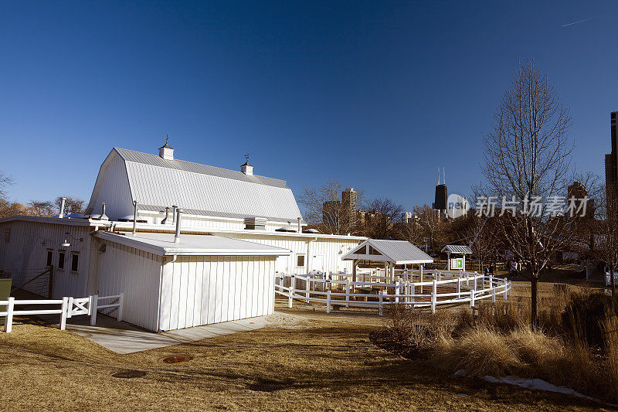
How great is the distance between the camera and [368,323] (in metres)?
12.7

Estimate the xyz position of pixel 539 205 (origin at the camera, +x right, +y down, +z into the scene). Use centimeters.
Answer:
(612, -2, 972)

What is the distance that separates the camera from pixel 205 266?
39.2 ft

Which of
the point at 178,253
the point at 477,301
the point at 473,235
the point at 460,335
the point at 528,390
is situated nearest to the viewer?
the point at 528,390

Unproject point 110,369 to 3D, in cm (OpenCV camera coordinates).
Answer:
(-388, 318, 715)

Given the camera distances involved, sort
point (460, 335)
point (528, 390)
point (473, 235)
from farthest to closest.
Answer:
1. point (473, 235)
2. point (460, 335)
3. point (528, 390)

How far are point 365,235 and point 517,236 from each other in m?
49.1

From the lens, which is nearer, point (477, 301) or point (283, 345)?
point (283, 345)

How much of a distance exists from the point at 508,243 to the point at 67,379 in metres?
11.0

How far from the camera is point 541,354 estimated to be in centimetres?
688

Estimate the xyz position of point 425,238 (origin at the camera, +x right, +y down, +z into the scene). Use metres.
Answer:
(18.44, 5.15, 58.09)

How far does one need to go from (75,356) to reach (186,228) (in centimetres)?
939

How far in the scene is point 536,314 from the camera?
32.2ft

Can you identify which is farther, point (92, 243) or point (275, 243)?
point (275, 243)

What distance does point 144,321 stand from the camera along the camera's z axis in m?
11.3

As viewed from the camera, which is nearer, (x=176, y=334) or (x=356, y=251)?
(x=176, y=334)

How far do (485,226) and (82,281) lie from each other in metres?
44.9

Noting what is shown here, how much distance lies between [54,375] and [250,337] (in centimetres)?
485

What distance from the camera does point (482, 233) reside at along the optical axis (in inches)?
1714

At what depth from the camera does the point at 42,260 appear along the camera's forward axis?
657 inches

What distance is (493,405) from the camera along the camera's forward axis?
5516 millimetres

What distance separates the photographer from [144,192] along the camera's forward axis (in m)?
23.5

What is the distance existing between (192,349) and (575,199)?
13277mm
